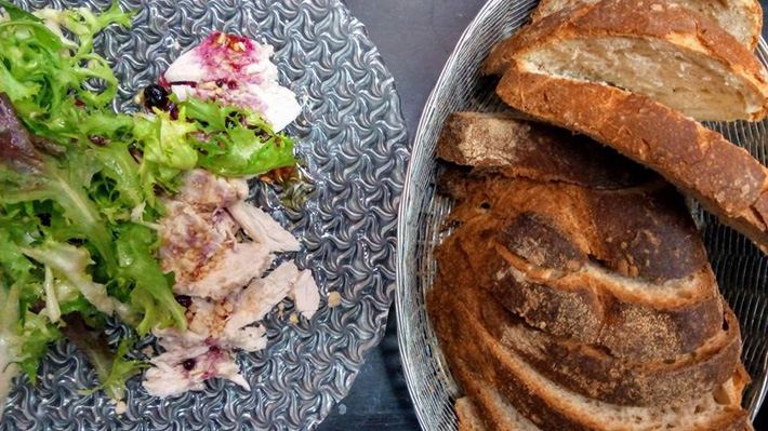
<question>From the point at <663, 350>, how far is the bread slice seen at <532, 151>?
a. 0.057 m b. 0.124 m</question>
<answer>b</answer>
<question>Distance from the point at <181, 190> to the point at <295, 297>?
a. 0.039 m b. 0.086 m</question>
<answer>b</answer>
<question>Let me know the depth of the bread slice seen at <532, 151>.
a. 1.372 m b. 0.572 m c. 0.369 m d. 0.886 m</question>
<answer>b</answer>
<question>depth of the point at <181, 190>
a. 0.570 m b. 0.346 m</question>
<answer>a</answer>
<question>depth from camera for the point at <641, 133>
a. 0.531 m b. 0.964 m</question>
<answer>a</answer>
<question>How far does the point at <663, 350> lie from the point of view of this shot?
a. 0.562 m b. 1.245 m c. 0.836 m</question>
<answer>a</answer>
